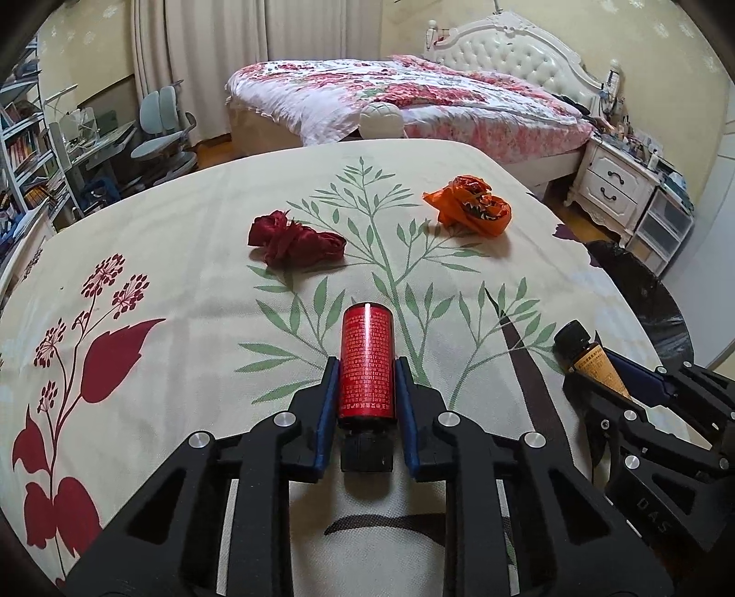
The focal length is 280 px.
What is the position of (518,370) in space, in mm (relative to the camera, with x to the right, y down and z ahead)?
(77, 38, 129)

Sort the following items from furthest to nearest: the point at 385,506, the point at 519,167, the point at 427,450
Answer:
the point at 519,167 > the point at 385,506 > the point at 427,450

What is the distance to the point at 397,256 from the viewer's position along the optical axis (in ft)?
0.591

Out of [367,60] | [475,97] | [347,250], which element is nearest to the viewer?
[347,250]

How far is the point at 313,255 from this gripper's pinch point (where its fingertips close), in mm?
74

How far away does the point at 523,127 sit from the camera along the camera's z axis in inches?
30.13

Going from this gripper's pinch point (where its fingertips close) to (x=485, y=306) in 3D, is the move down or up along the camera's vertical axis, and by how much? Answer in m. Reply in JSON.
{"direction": "up", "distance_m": 0.029}

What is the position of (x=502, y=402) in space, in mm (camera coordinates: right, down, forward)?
(64, 51, 118)

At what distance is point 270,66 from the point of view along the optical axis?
1.285 metres

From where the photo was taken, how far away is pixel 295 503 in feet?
0.289

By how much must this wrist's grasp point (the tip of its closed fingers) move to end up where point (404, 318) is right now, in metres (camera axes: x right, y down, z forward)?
(0.019, -0.024, 0.018)

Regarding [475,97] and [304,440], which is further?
[475,97]

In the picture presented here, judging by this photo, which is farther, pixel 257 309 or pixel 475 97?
pixel 475 97

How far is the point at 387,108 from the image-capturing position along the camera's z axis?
0.452m

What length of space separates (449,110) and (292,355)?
2.393 feet

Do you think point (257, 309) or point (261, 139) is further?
point (261, 139)

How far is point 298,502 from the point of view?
88 millimetres

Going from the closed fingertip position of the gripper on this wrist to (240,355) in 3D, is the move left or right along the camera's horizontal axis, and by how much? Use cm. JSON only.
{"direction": "left", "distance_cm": 6.5}

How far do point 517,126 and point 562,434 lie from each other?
1.005m

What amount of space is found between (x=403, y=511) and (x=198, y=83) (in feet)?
9.495

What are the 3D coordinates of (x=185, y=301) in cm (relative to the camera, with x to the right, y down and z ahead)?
(-11.5, 0.3, 15.2)

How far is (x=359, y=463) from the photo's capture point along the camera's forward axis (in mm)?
87

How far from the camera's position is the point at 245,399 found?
11.6 cm

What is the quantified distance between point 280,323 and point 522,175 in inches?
47.61

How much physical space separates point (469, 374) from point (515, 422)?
1.33 inches

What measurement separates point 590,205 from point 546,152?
0.743 meters

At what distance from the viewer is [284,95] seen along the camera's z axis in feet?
2.345
